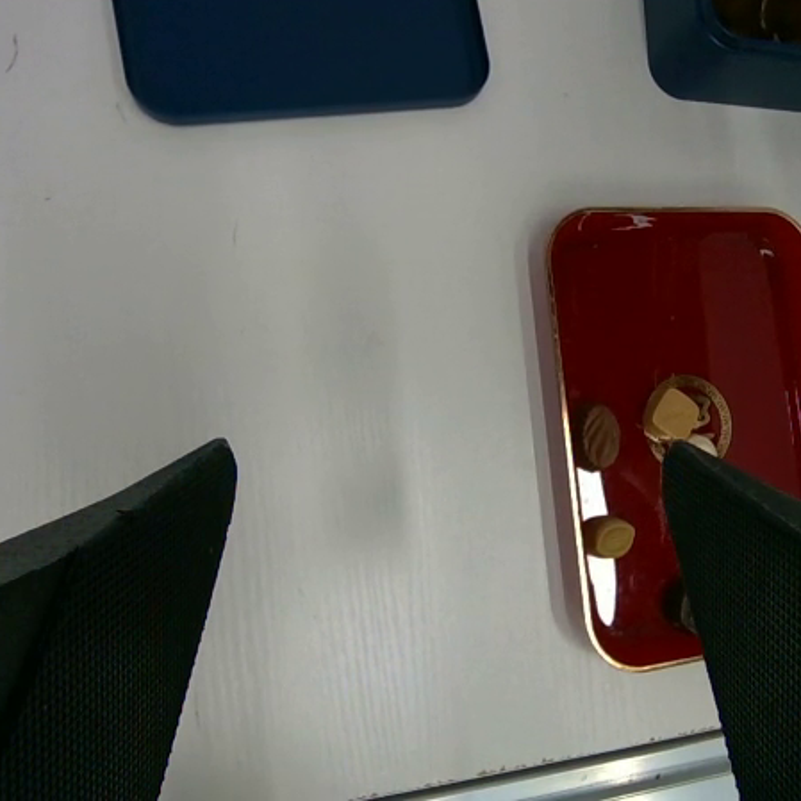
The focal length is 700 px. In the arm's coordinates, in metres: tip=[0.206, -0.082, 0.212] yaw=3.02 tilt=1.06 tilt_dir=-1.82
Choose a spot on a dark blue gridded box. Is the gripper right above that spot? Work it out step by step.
Dark blue gridded box: at (705, 61)
Going straight down, the gripper lands at: (355, 480)
Offset right in the image ~ 0.180 m
Offset up in the image ~ 0.227 m
Image right, in the arm's axes = (cos(yaw), sin(yaw)) = (cos(3.02), sin(3.02)) = (-0.993, 0.121)
Image up, in the arm's axes = (-sin(yaw), cos(yaw)) = (-0.121, -0.993)
Move = offset right * image right + offset up * image up = 0.180 * (-0.993, 0.121) + 0.227 * (-0.121, -0.993) = (-0.206, -0.204) m
Target = tip + move = (0.206, -0.082) + (-0.206, -0.204) = (0.000, -0.286) m
Distance to move = sqrt((-0.206)**2 + (-0.204)**2) = 0.290 m
Lined up (within 0.02 m)? 0.290 >= 0.02, so no
